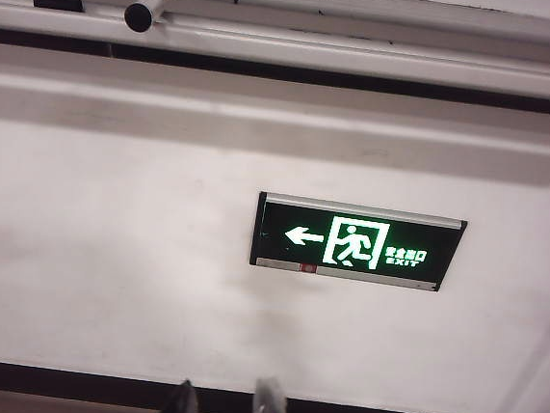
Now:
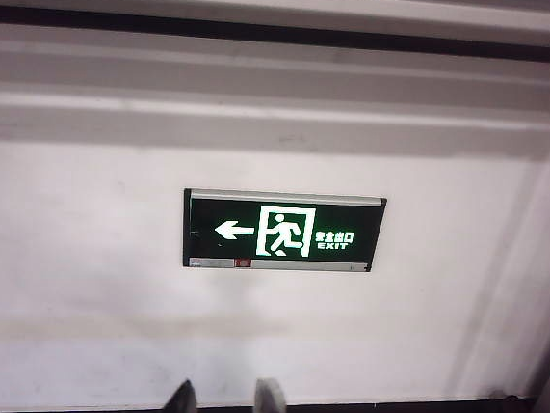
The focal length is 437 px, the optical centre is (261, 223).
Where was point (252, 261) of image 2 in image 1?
[318, 268]
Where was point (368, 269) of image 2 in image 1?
[436, 289]
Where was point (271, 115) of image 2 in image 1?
[357, 128]
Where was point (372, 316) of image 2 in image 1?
[432, 334]
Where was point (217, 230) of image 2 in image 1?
[287, 234]
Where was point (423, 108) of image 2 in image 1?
[523, 134]
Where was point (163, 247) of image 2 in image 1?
[232, 244]
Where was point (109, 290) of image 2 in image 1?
[178, 278]
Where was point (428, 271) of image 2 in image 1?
[500, 298]
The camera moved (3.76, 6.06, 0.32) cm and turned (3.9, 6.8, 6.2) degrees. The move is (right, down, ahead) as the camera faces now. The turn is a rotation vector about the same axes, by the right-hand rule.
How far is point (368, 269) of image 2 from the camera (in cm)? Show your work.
Same point in image 1: (436, 289)
Lens distortion: small
Corrected for the turn = (436, 289) rotated by (-3.9, -6.8, -6.2) degrees = (387, 300)
Shift in y = 300 - 269 = 31 px
Pixels from centre = 300 - 223 = 77 px
Depth = (focal length * move down - pixels from centre * move ahead) / shift = (437 * 6.06 - 77 * 0.32) / 31 = (2648.22 - 24.64) / 31 = 2623.58 / 31 = 84.6 cm
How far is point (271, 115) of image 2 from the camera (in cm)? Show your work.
Same point in image 1: (357, 128)
Lens distortion: small
Corrected for the turn = (357, 128) rotated by (-3.9, -6.8, -6.2) degrees = (294, 153)
Shift in y = 153 - 115 = 38 px
Pixels from centre = 153 - 223 = -70 px
Depth = (focal length * move down - pixels from centre * move ahead) / shift = (437 * 6.06 - (-70) * 0.32) / 38 = (2648.22 - (-22.4)) / 38 = 2670.62 / 38 = 70.3 cm
